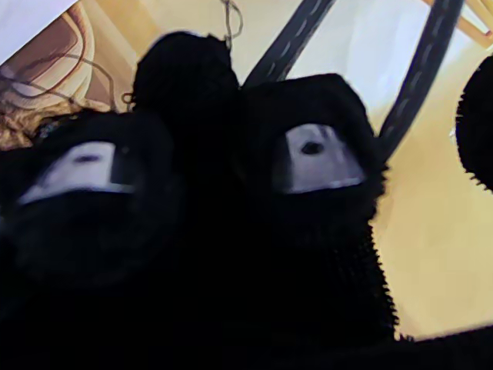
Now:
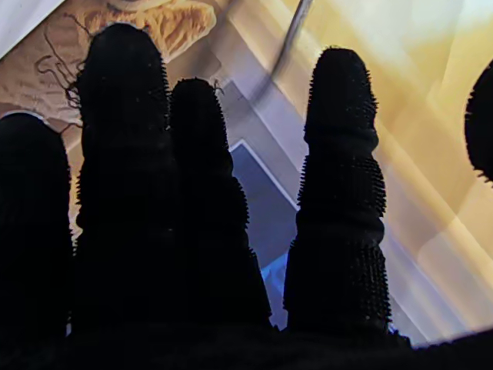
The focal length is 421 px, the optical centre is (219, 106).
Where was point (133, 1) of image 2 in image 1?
[32, 98]
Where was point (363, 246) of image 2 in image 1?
on the gripper
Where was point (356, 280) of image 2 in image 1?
on the gripper
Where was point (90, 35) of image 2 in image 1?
out of view
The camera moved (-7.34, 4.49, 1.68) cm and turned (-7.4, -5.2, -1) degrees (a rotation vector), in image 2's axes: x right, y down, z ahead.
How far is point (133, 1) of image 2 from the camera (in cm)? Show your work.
In image 1: (32, 98)
Lens distortion: small
Corrected for the turn = (32, 98) rotated by (7.4, 5.2, 1) degrees = (75, 42)
Parallax in x = 75 - 133 = -58 px
Pixels from centre = 75 - 219 = -144 px
Depth = (focal length × move right - pixels from centre × move ahead) / parallax = (421 × (-7.34) - (-144) × 1.68) / (-58) = (-3090.14 - (-241.92)) / (-58) = -2848.22 / (-58) = 49.1 cm
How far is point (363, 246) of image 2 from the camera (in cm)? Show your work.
In image 1: it moves with the camera, so can't triangulate
Depth by eye ≈ 9.7 cm
